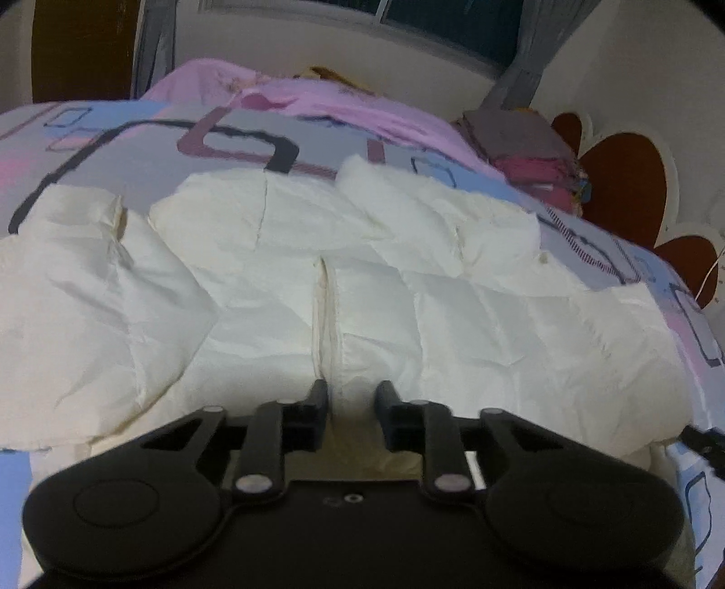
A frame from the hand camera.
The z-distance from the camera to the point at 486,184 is 18.7 in.
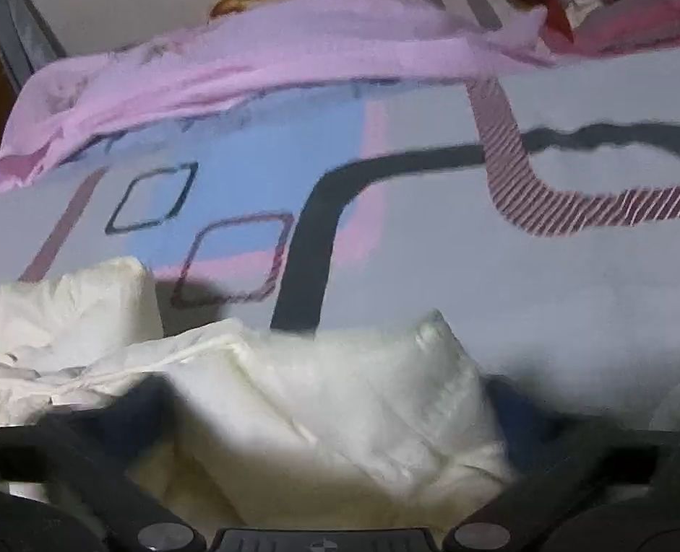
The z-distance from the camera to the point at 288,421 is 4.9 in.
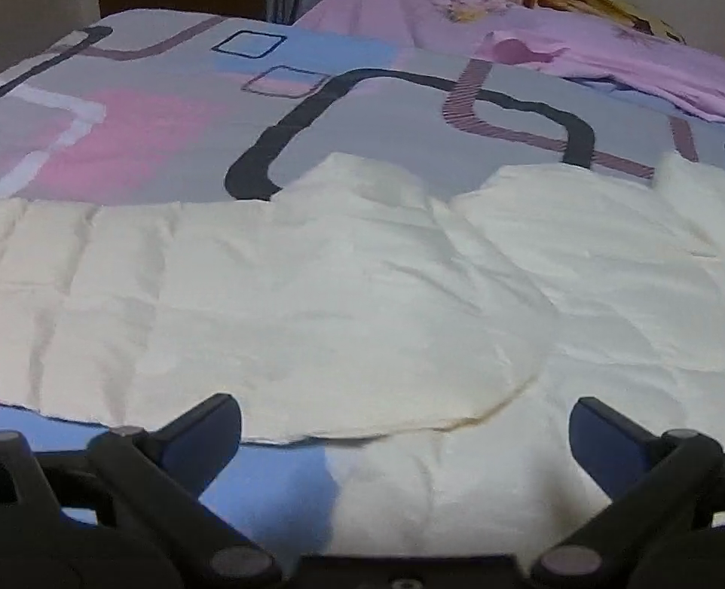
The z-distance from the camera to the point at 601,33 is 27.5 in.
